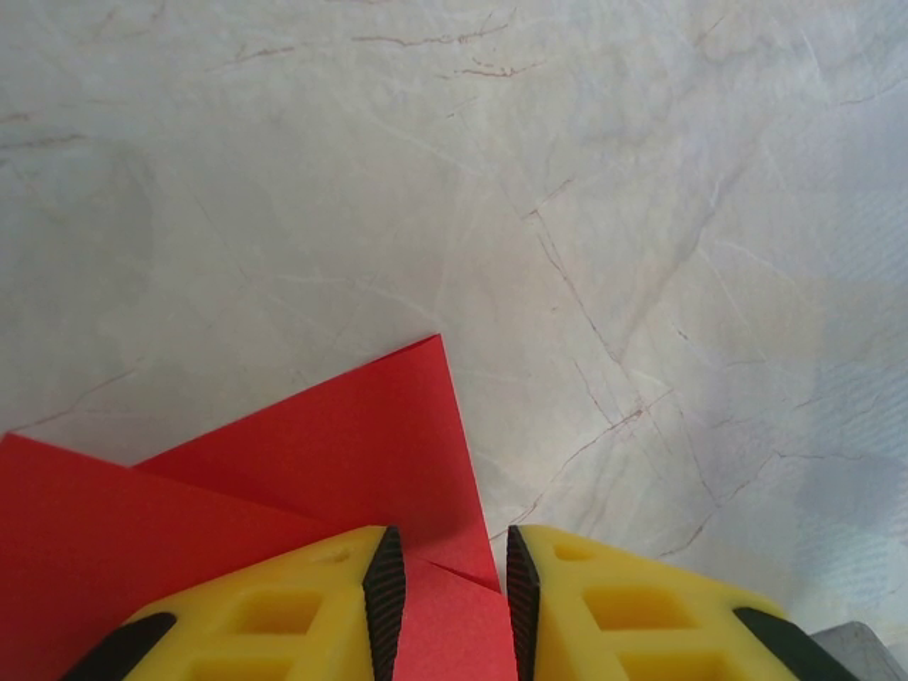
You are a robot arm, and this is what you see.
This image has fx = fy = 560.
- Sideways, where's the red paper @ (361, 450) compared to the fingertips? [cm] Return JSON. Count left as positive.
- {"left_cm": 1.4}
